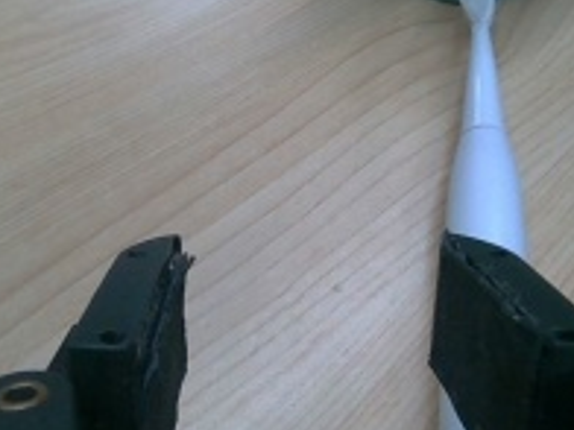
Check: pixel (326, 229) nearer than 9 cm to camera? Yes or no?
No
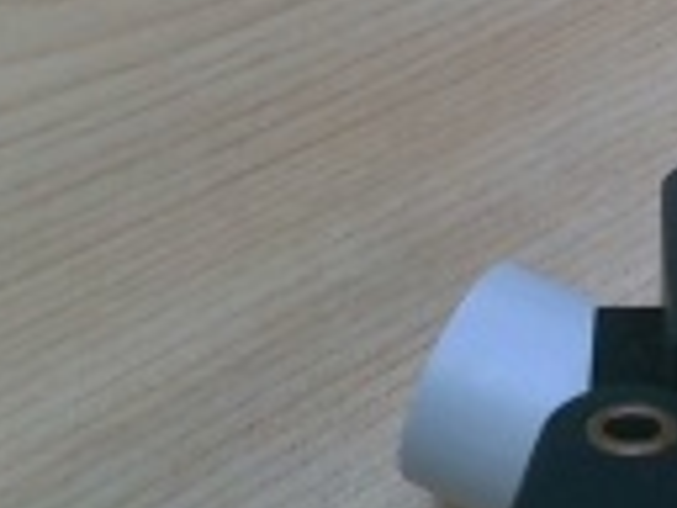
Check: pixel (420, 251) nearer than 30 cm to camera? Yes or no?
Yes
